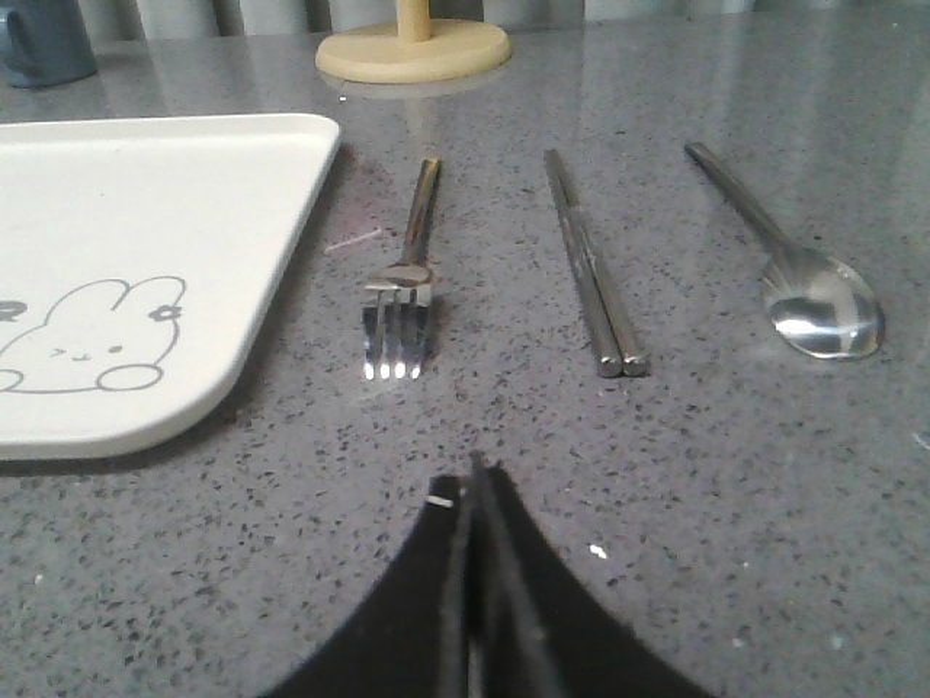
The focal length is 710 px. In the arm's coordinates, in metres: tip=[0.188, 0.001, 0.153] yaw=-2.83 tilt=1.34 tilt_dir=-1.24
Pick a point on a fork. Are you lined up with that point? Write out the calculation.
Fork: at (403, 284)
Where the gripper would land if lowered straight down: (498, 690)
Gap right in the picture ≈ -0.024 m
Gap up in the picture ≈ 0.121 m
Picture right, in the arm's axes = (cos(yaw), sin(yaw)) = (cos(-2.83), sin(-2.83)) = (-0.952, -0.307)
Picture up, in the arm's axes = (-sin(yaw), cos(yaw)) = (0.307, -0.952)
Move = gap right × picture right + gap up × picture up = -0.024 × (-0.952, -0.307) + 0.121 × (0.307, -0.952) = (0.060, -0.108) m
Goal = tip + move = (0.188, 0.001) + (0.060, -0.108) = (0.248, -0.107) m
Distance to move = √(0.060² + (-0.108)²) = 0.124 m
Lined up (within 0.02 m)? 0.124 ≥ 0.02, so no
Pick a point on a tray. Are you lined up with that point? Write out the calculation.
Tray: at (102, 278)
Where the gripper would land if lowered straight down: (498, 690)
Gap right in the picture ≈ -0.148 m
Gap up in the picture ≈ 0.169 m
Picture right, in the arm's axes = (cos(yaw), sin(yaw)) = (cos(-2.83), sin(-2.83)) = (-0.952, -0.307)
Picture up, in the arm's axes = (-sin(yaw), cos(yaw)) = (0.307, -0.952)
Move = gap right × picture right + gap up × picture up = -0.148 × (-0.952, -0.307) + 0.169 × (0.307, -0.952) = (0.193, -0.115) m
Goal = tip + move = (0.188, 0.001) + (0.193, -0.115) = (0.381, -0.114) m
Distance to move = √(0.193² + (-0.115)²) = 0.225 m
Lined up (within 0.02 m)? 0.225 ≥ 0.02, so no
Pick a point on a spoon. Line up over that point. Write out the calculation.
Spoon: at (807, 284)
Where the gripper would land if lowered straight down: (498, 690)
Gap right in the picture ≈ 0.114 m
Gap up in the picture ≈ 0.140 m
Picture right, in the arm's axes = (cos(yaw), sin(yaw)) = (cos(-2.83), sin(-2.83)) = (-0.952, -0.307)
Picture up, in the arm's axes = (-sin(yaw), cos(yaw)) = (0.307, -0.952)
Move = gap right × picture right + gap up × picture up = 0.114 × (-0.952, -0.307) + 0.140 × (0.307, -0.952) = (-0.066, -0.168) m
Goal = tip + move = (0.188, 0.001) + (-0.066, -0.168) = (0.122, -0.167) m
Distance to move = √((-0.066)² + (-0.168)²) = 0.180 m
Lined up to begin with (within 0.02 m)? 0.180 ≥ 0.02, so no
